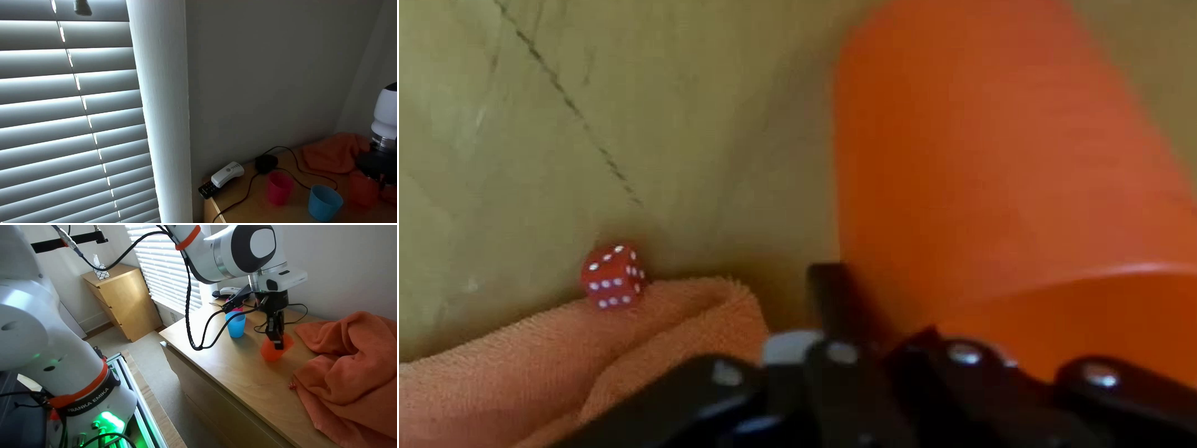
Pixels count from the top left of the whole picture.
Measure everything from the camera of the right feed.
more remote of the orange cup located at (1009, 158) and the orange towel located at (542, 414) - The orange towel.
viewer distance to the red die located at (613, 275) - 9.9 in.
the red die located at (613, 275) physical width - 0.8 in.
